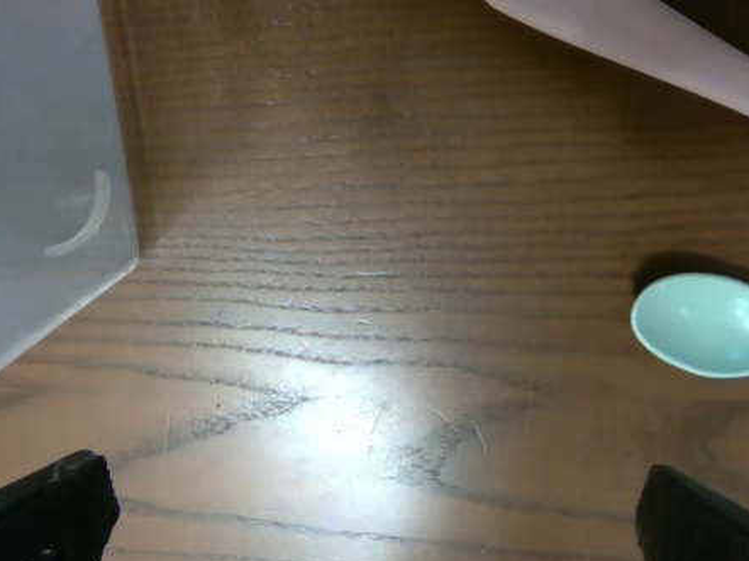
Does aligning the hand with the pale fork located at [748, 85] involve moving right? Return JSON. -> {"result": true}
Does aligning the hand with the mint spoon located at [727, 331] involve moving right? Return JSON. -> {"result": true}
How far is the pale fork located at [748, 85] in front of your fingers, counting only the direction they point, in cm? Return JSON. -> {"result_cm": 9.4}
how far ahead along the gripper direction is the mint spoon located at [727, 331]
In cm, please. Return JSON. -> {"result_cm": 8.7}
